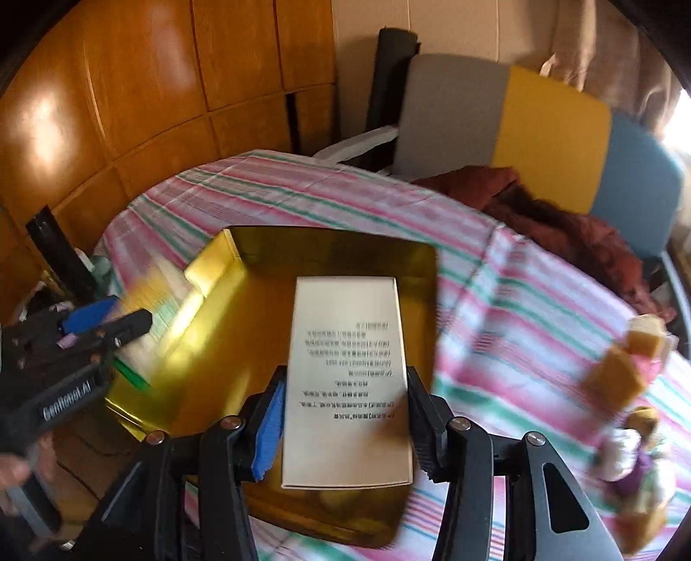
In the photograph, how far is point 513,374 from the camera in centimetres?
22.2

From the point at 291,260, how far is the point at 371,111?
976 millimetres

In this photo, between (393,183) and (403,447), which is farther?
(393,183)

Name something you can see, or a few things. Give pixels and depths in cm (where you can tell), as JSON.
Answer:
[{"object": "white box", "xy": [345, 380], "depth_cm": 10.3}, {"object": "sponge blocks", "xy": [626, 367]}]

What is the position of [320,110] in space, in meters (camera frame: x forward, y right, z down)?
(1.079, -0.116, -0.964)

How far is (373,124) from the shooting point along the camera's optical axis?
0.950 metres

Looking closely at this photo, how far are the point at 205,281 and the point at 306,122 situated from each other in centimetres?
111.7

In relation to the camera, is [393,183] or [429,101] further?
[429,101]

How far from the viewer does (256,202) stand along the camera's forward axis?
472 mm

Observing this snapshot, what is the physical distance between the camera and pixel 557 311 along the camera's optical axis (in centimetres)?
26.8

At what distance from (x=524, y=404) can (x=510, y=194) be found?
46.4cm

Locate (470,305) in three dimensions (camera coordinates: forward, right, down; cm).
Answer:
(28.3, 14.6, 0.3)

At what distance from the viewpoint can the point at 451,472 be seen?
0.202 feet

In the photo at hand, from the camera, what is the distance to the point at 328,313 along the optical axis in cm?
11.9

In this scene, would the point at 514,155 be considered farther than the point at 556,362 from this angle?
Yes

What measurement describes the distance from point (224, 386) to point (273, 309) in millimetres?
102

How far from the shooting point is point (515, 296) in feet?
0.944

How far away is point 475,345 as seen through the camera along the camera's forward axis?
0.839 feet
